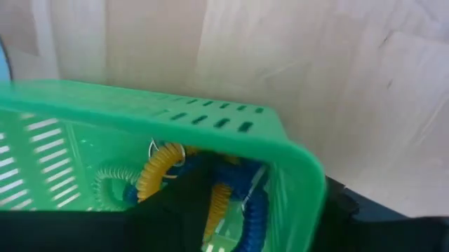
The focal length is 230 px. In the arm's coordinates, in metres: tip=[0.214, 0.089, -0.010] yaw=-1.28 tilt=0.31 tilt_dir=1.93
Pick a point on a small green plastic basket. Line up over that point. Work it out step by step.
Small green plastic basket: at (210, 133)
Spot straight below the gripper: (247, 167)
Gap right in the image: about 0.002 m
Gap up in the image: about 0.037 m
Image right, in the arm's axes = (cos(yaw), sin(yaw)) = (cos(-1.28), sin(-1.28)) = (0.287, -0.958)
Image up, in the arm's axes = (-sin(yaw), cos(yaw)) = (0.958, 0.287)
Move = gap right * image right + gap up * image up = 0.002 * (0.287, -0.958) + 0.037 * (0.958, 0.287) = (0.036, 0.009) m
Goal = tip + move = (0.214, 0.089) + (0.036, 0.009) = (0.250, 0.098) m
Distance to move = sqrt(0.036^2 + 0.009^2) = 0.037 m
Lined up already (within 0.02 m)? 0.037 >= 0.02, so no
